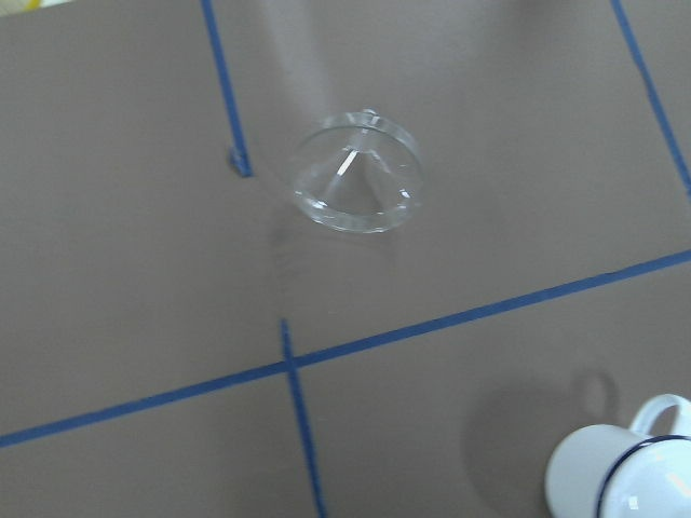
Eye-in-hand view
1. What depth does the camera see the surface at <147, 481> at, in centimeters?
Around 41.9 centimeters.
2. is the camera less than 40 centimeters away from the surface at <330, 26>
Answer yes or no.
no
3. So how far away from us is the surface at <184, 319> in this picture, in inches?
17.4 inches, roughly.
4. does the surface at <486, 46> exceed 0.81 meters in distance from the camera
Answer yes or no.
no
